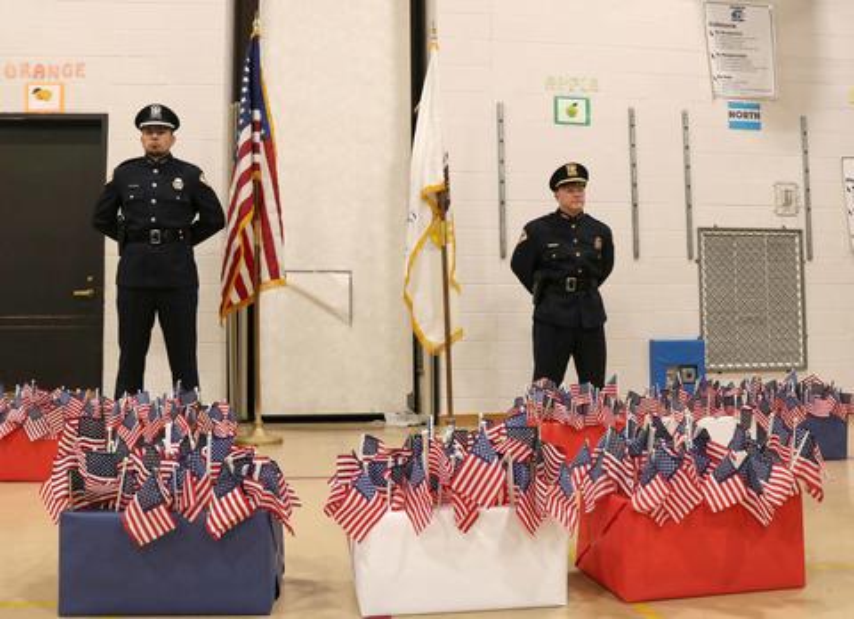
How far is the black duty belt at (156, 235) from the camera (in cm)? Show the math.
Endpoints: (123, 236), (189, 236)
True span ≈ 32.6 cm
Span in the image = 189 - 123 = 66 px
Focal length ≈ 870 px
Distance = focal length · true span / span in the image = 870 · 32.6 / 66 = 429.7 cm
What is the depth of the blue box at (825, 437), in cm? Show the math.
Endpoints: (830, 415), (830, 460)
True span ≈ 19.4 cm
Span in the image = 460 - 415 = 45 px
Distance = focal length · true span / span in the image = 870 · 19.4 / 45 = 375.1 cm
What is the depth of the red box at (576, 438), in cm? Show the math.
Endpoints: (539, 426), (605, 431)
True span ≈ 25.7 cm
Span in the image = √((605 - 539)² + (431 - 426)²) = 66 px
Distance = focal length · true span / span in the image = 870 · 25.7 / 66 = 338.8 cm
